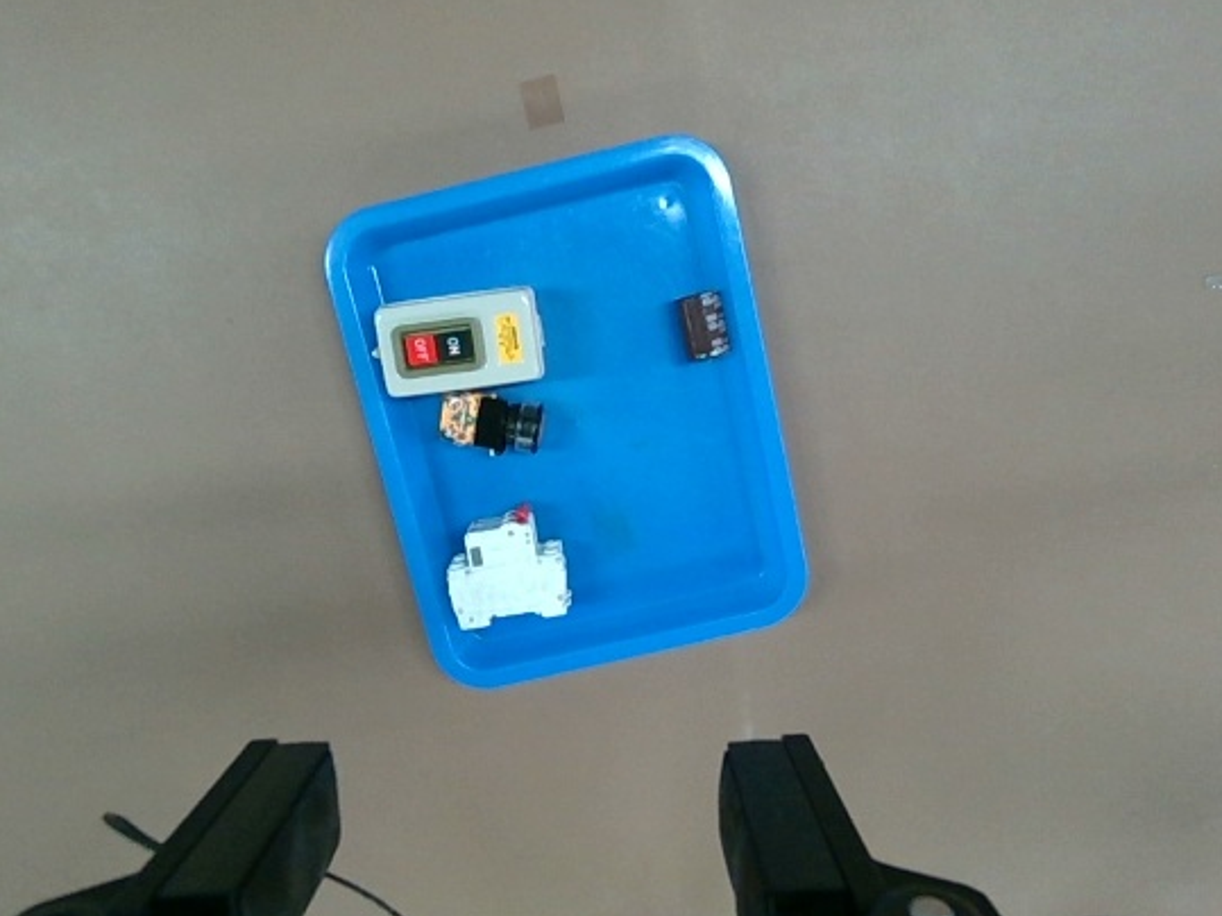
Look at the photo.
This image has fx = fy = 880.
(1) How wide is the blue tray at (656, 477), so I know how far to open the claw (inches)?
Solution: 10.3 in, roughly.
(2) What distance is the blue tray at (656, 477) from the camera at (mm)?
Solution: The depth is 615 mm.
